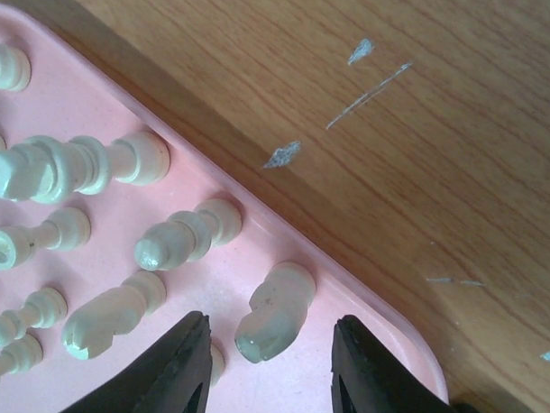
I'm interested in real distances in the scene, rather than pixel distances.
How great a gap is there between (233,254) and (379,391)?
75 mm

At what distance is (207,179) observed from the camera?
4.75 inches

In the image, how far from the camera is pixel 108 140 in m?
0.129

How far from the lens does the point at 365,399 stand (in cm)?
6.3

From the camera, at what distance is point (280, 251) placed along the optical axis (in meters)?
0.118

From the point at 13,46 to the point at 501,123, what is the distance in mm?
169

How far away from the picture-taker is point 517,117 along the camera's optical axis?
3.79 inches

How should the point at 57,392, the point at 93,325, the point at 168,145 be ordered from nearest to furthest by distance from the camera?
the point at 93,325, the point at 168,145, the point at 57,392

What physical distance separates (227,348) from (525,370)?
0.097 meters

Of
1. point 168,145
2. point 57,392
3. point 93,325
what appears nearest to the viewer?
point 93,325

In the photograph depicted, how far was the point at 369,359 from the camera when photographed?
0.066 metres

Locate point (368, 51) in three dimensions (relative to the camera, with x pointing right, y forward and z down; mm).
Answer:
(27, 103, -45)

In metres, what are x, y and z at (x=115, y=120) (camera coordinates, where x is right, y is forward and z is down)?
(-0.057, 0.126, -0.031)

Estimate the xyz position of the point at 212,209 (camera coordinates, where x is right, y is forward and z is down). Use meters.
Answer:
(-0.020, 0.112, 0.001)

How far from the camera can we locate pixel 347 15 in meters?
0.103

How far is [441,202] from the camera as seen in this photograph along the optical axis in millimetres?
105

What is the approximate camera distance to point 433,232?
10.7 cm

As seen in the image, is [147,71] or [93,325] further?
[147,71]

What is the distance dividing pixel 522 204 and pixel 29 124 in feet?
0.572

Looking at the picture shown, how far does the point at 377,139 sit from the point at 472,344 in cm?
7.1

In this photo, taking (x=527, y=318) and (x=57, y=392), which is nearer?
(x=527, y=318)
